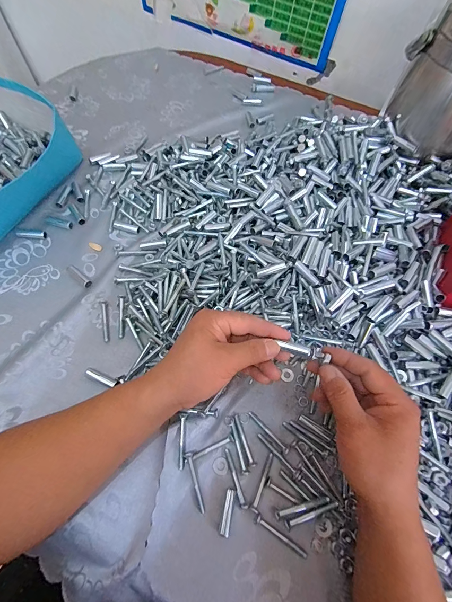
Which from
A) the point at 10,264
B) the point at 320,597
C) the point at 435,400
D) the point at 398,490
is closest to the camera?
the point at 398,490

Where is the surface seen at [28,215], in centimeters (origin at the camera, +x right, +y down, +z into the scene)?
(-30.2, -13.1, 45.6)

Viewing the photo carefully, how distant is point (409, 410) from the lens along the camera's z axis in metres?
0.25

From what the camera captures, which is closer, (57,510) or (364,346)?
(57,510)

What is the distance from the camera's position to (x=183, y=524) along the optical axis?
29.2 cm

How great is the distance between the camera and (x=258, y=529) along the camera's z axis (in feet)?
0.95

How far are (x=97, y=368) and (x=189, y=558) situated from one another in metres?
0.21

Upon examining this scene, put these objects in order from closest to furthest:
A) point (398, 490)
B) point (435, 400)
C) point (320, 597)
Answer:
point (398, 490) → point (320, 597) → point (435, 400)

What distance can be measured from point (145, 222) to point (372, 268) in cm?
33.7

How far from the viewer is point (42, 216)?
18.04 inches

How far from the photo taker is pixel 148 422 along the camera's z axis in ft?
0.89

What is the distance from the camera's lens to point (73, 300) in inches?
15.37

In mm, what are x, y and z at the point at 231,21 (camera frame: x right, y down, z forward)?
(11, -616, 656)

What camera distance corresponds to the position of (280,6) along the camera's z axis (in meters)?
0.60

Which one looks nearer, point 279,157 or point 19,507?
point 19,507

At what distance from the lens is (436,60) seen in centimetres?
43.6

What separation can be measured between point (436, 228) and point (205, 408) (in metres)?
0.45

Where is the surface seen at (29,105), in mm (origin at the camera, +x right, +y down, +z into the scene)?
(-323, -322, 490)

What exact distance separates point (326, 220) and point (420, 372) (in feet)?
0.80

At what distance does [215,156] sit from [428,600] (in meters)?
0.57

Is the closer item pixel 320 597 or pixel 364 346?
pixel 320 597

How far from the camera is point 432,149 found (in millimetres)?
507

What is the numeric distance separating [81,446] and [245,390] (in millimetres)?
179
